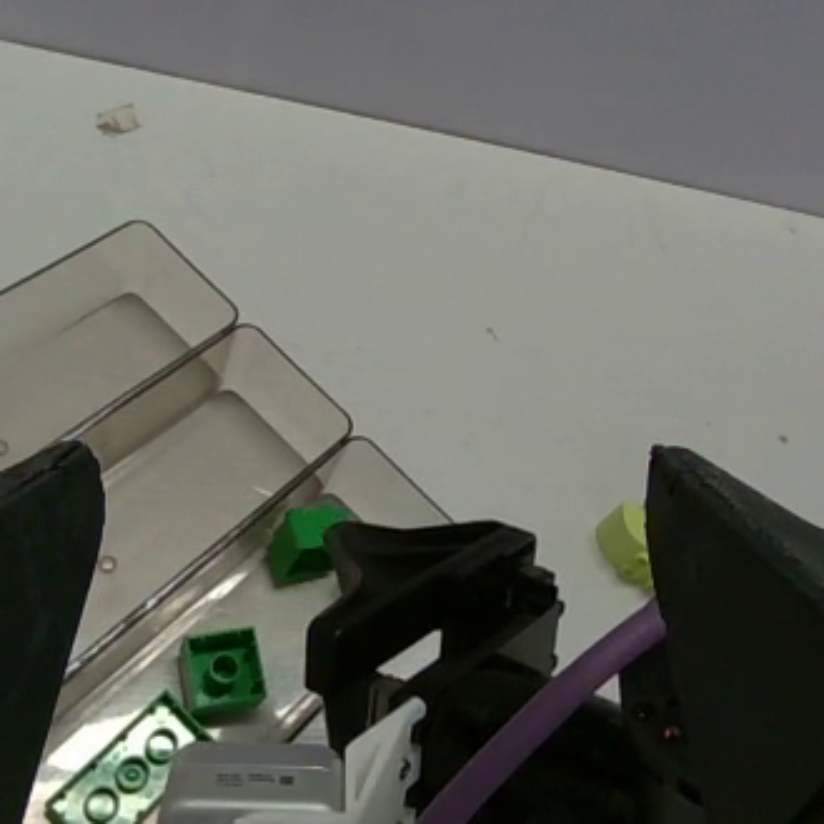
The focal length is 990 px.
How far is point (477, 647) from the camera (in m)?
0.296
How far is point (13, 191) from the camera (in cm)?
55.8
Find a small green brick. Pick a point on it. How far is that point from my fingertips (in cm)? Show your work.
Where the fingertips would meet: at (369, 468), depth ≈ 14.9 cm
Small green brick: at (219, 662), depth ≈ 43.2 cm
Ahead = object depth - fingertip depth = 43.2 - 14.9 = 28.3 cm
Right of the fingertips ≈ -7.6 cm
Down from the fingertips ≈ 11.7 cm
Total distance = √(ahead² + right² + down²) = √(28.3² + (-7.6)² + 11.7²) = 31.6 cm
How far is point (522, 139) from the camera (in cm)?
70.5
